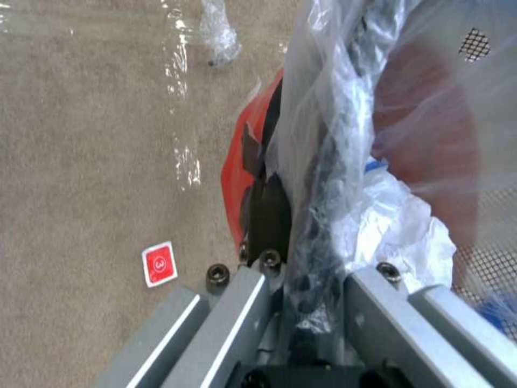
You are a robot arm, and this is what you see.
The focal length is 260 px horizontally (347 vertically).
the small red-and-white card width (real):
0.050 m.
